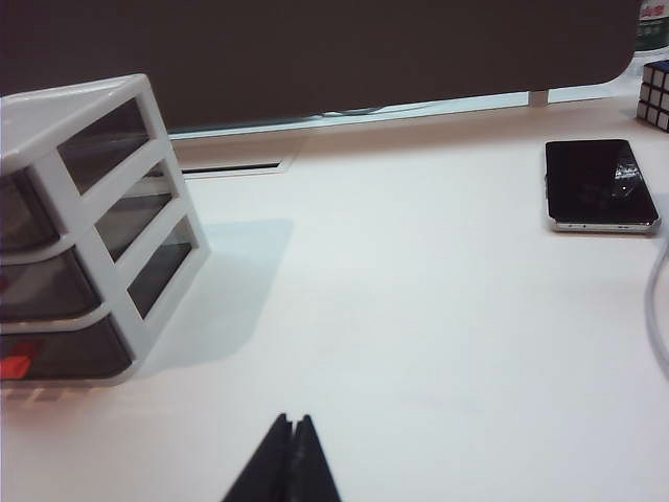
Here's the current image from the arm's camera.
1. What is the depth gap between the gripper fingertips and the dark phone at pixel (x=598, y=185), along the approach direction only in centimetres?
about 32.2 centimeters
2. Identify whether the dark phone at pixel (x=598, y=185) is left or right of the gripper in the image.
right
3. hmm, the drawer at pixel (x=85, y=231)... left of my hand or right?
left
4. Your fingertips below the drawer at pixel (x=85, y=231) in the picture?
yes
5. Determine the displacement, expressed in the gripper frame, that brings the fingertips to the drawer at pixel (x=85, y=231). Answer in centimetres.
left by 14.3 centimeters / down by 5.4 centimeters / forward by 17.6 centimeters
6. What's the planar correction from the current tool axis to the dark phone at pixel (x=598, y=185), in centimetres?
right by 22.4 centimeters / down by 8.7 centimeters
